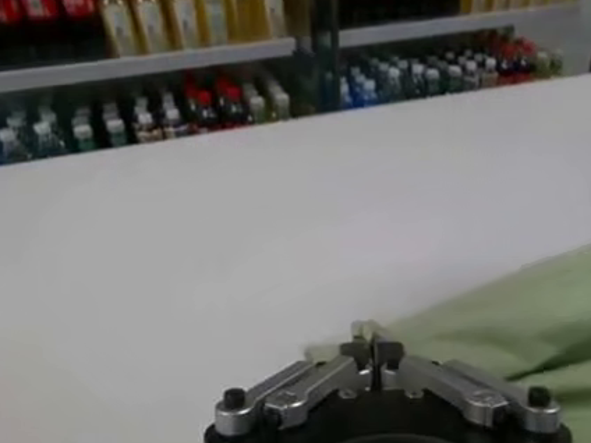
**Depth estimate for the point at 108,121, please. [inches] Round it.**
Roughly 47 inches.

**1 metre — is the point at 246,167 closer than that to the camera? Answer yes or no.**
yes

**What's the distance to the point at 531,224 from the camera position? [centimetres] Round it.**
The depth is 36 centimetres.

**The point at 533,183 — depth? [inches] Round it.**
The point at 533,183 sits about 16 inches away.

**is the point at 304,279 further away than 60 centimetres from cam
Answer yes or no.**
no

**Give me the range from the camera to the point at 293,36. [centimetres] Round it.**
Looks like 119 centimetres.

